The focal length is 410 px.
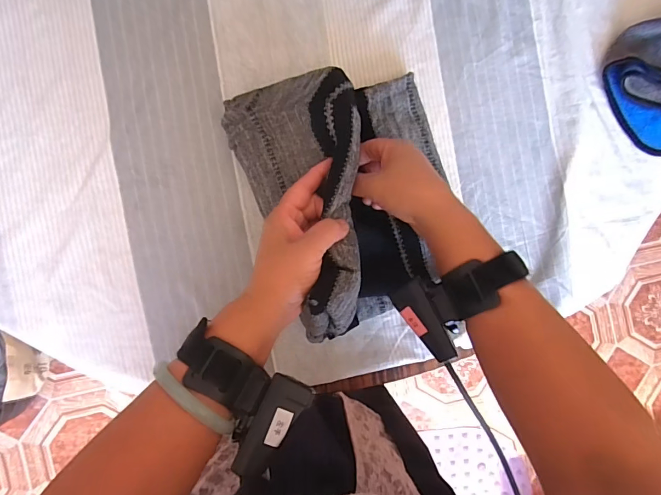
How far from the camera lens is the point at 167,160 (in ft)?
1.345

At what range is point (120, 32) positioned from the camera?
0.404 meters

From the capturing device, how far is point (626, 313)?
1277mm

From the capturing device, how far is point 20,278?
1.294ft

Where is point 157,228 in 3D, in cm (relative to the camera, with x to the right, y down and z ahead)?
(-17.3, -1.9, 40.7)

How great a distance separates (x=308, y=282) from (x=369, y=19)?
0.999 feet

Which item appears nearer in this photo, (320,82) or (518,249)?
(320,82)

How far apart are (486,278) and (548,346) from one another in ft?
0.185

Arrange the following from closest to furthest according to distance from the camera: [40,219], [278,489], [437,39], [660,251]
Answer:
[278,489] → [40,219] → [437,39] → [660,251]

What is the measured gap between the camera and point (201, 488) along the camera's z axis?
38.4 cm

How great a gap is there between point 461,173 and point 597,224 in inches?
6.56

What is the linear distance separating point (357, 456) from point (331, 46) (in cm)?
41.5

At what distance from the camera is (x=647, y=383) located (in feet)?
4.179

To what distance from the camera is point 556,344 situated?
25.4 cm

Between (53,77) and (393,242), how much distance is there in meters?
0.372

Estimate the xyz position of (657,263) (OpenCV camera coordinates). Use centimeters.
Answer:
(104.7, 5.0, 129.8)

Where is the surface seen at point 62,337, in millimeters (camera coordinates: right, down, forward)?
(-261, 87, 396)

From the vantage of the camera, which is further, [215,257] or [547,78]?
[547,78]

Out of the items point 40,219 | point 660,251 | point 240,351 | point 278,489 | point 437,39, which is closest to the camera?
point 240,351

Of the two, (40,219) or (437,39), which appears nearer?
(40,219)

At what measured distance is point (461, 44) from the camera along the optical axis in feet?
1.445

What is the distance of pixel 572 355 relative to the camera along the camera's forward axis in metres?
0.251

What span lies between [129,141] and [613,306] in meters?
1.417
